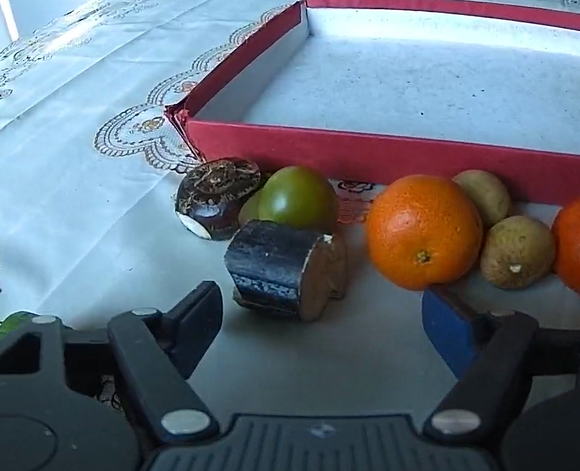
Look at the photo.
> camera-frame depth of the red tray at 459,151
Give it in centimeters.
Around 18.0 cm.
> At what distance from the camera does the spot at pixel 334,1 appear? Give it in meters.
I'd estimate 0.333 m.
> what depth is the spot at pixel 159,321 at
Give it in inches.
Around 4.2 in.
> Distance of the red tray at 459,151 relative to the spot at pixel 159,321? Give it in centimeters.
13.6 cm
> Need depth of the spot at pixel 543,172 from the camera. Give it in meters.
Somewhere near 0.173 m.
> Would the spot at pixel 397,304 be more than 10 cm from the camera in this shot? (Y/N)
Y
